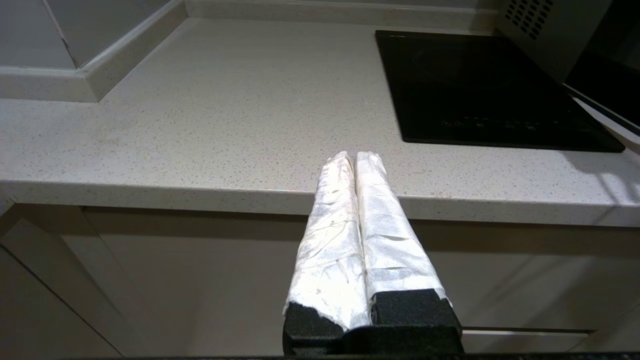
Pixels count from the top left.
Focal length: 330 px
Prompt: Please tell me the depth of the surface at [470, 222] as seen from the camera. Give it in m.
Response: approx. 0.452 m

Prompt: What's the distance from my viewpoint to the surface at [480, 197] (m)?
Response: approx. 0.383 m

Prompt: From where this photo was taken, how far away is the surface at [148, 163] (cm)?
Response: approx. 41.6 cm

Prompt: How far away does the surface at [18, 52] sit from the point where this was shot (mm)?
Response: approx. 477 mm

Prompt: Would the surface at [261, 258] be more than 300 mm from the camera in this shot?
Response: yes

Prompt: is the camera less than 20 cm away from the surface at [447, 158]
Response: no

